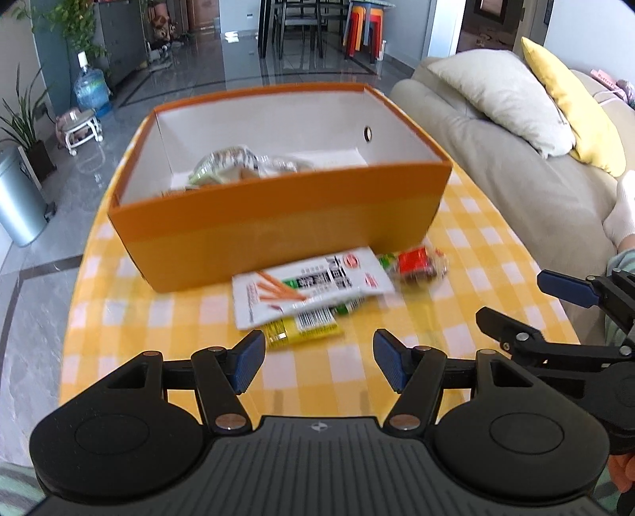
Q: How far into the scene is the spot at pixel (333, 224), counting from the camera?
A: Maybe 9.9 inches.
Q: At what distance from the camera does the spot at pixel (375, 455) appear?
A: That's 1.9 inches.
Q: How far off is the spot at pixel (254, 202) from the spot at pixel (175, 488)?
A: Looks like 7.7 inches.
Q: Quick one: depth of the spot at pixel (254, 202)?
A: Estimated at 8.3 inches.
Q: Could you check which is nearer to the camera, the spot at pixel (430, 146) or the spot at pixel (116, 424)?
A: The closer one is the spot at pixel (116, 424).
